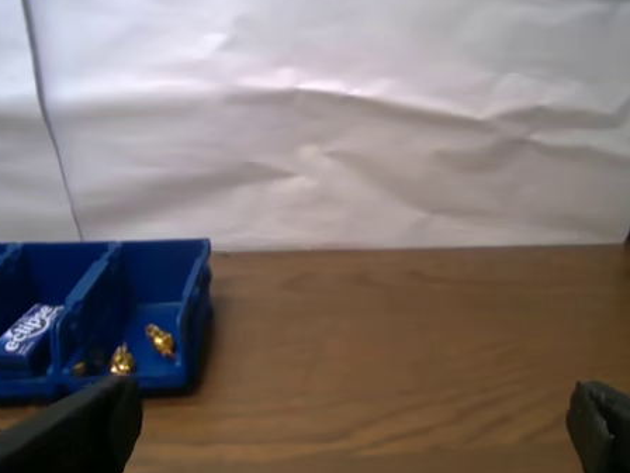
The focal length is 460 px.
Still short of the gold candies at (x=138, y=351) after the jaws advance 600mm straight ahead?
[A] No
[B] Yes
A
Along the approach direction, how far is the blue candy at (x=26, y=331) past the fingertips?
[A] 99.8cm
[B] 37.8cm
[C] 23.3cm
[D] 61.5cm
C
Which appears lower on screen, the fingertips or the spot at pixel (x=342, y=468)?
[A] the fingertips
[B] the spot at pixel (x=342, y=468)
B
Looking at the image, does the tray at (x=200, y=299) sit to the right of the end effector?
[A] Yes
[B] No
B
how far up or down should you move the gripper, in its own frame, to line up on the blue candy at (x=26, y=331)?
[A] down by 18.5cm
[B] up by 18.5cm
A
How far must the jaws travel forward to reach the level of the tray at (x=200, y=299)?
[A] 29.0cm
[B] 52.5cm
A
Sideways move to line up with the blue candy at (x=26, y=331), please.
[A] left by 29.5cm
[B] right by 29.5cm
A
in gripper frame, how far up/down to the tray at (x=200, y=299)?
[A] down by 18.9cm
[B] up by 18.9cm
A
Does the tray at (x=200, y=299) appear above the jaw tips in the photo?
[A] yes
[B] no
A
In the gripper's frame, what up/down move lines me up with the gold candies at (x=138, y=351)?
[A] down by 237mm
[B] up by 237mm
A
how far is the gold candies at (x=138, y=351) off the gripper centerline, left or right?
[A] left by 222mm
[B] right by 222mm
A
